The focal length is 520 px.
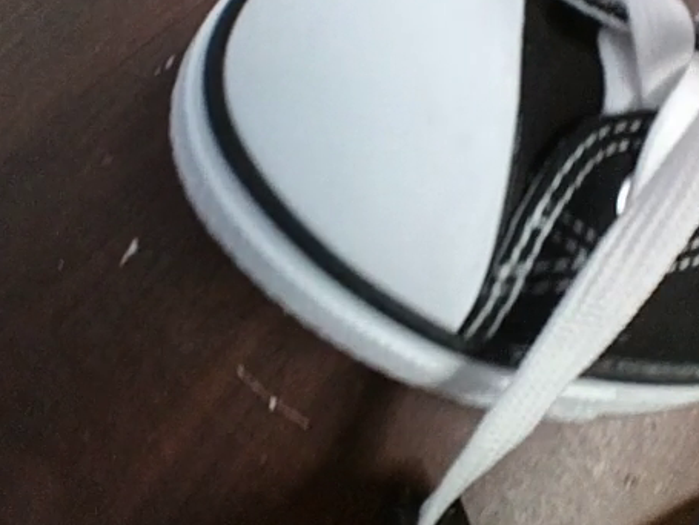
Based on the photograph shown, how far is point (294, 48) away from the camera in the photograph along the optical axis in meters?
0.07

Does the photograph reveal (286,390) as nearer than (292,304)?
No

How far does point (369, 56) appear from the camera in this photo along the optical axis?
0.07 meters

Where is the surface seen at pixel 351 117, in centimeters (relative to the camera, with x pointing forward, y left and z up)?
(7.2, 0.0, 2.1)

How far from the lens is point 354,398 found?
0.10 meters

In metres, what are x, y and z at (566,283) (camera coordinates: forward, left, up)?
(0.072, -0.032, -0.003)

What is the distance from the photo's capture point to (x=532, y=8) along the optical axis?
74 mm

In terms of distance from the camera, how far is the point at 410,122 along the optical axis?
72 mm

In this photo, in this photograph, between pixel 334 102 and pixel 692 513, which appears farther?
pixel 692 513

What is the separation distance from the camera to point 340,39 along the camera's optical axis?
73 millimetres

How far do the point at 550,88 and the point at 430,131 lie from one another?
20 millimetres

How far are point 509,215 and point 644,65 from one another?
0.03m

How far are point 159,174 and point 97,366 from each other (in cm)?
4.4

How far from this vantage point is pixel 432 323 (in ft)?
0.24

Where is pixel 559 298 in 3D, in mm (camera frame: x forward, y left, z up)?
(73, -31, -6)

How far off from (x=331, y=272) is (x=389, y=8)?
4.2 cm

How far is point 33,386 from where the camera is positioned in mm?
100

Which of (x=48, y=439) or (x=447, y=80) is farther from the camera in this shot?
(x=48, y=439)

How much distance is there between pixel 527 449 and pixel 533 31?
0.08 m

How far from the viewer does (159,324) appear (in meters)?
0.10

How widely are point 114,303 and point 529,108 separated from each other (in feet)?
0.30
